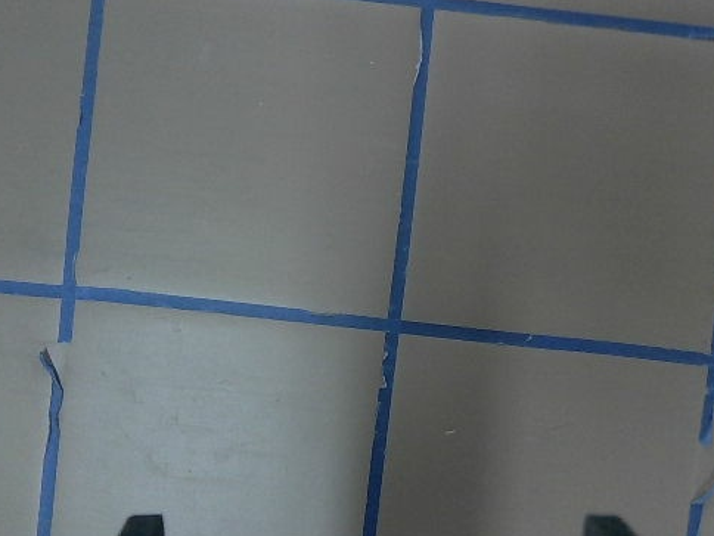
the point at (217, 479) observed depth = 49.8cm
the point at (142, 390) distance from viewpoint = 49.5cm
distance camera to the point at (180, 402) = 49.6cm
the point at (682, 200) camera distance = 51.8cm
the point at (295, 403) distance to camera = 50.2cm
